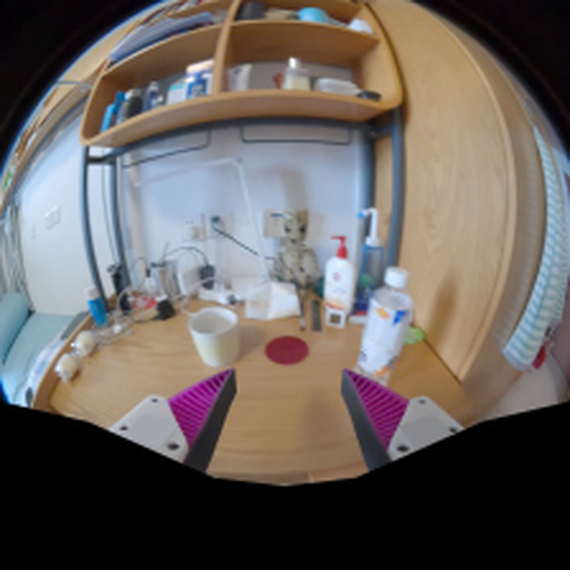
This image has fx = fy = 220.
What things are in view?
A cup, red disc, bottles, figurine, cables, shelf and desk.
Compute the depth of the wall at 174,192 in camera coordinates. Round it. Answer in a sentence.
The camera sees the wall at 174,192 at a depth of 23 inches.
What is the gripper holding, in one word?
Nothing
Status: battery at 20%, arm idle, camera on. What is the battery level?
20%
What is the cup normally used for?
It is used for holding drinks.
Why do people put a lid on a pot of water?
A lid traps heat so the water boils faster.
